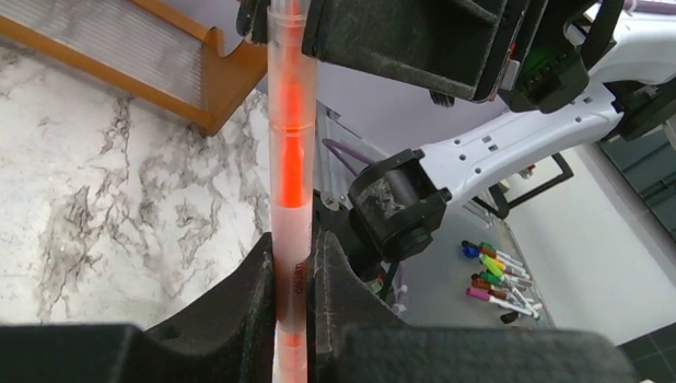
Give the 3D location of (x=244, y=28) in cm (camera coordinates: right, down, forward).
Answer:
(-1.9, -3.3, 9.4)

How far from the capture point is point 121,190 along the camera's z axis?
15.17 inches

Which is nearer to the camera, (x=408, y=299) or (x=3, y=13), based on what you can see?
(x=3, y=13)

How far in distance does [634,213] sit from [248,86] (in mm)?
2378

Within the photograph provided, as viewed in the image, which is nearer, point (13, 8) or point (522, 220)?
point (13, 8)

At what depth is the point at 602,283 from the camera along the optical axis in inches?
89.30

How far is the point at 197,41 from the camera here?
0.600m

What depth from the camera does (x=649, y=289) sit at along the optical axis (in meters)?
2.109

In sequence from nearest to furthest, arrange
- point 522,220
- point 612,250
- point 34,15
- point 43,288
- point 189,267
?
point 43,288
point 189,267
point 34,15
point 612,250
point 522,220

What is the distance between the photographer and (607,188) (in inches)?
96.71

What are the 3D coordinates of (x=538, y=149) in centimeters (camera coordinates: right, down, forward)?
(18.4, -3.9, 44.1)

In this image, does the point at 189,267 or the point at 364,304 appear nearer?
the point at 364,304

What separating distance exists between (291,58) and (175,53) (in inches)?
20.39

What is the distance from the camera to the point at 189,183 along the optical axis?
1.466ft

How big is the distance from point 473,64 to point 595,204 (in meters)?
2.656

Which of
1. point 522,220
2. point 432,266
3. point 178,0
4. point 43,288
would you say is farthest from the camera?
point 522,220

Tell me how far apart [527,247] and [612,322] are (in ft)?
1.933

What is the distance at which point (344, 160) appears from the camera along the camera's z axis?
2.113 ft

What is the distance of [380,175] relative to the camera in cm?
44.2

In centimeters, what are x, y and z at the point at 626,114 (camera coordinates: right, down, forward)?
(26.6, -7.1, 44.5)

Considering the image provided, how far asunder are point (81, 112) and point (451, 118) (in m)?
0.559

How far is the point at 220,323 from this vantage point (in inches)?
3.05

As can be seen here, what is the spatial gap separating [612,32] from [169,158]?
36.9cm
